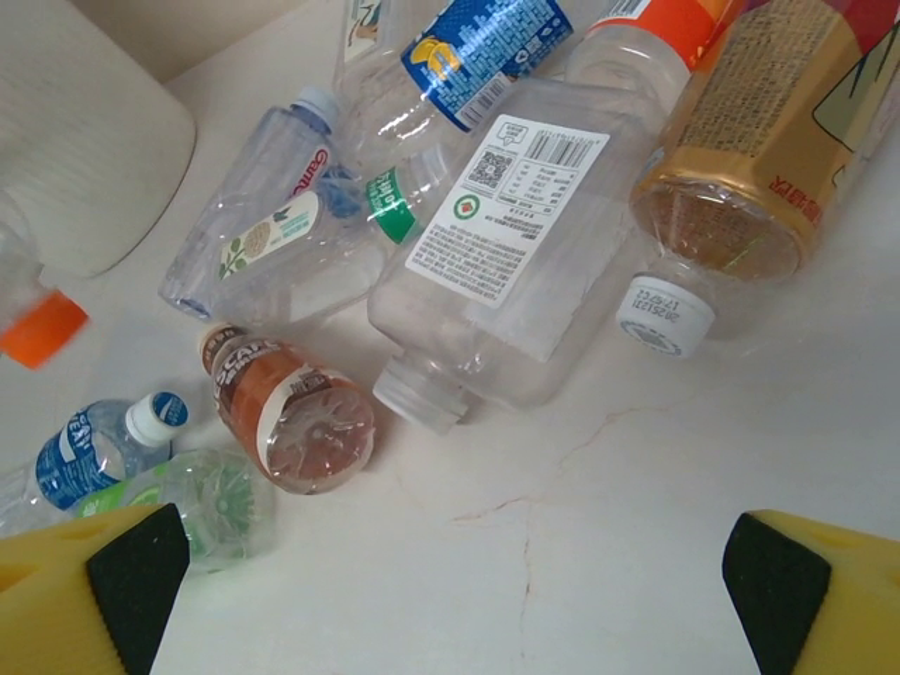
Is the brown bottle at column 301, row 421 too wide to go between the gripper's fingers at their full opening of 7 centimetres?
(a) No
(b) Yes
(a)

Vertical direction only, in the image: which way is the white label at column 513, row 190 from the white-labelled bottle at column 495, row 301, up or down?
(a) up
(b) down
(a)

Would a person carrying the brown bottle at column 301, row 421 over to the white label have to move it toward the right or the left side of the photo?
(a) right
(b) left
(a)

The white-labelled bottle at column 495, row 301 needs to end up where the brown bottle at column 301, row 421 is; how far left/right, up/down and forward/back should it go by the camera's axes?
(a) 8 centimetres to the left, 5 centimetres down and 2 centimetres forward
(b) 8 centimetres to the right, 5 centimetres up and 2 centimetres forward
(c) 8 centimetres to the right, 5 centimetres down and 2 centimetres forward
(d) 8 centimetres to the left, 5 centimetres up and 2 centimetres forward
(a)

